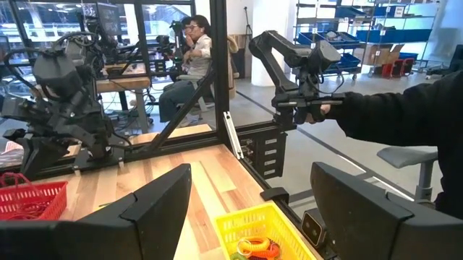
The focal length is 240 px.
Laterally, the yellow basket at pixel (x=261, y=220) lies away from the gripper tips by 3.9 centimeters right.
The axial distance from the jaws to the yellow basket is 23.8 centimeters.
In the eye-in-hand camera, the up/down gap between the gripper's aim and the yellow basket is 23.2 centimeters down.
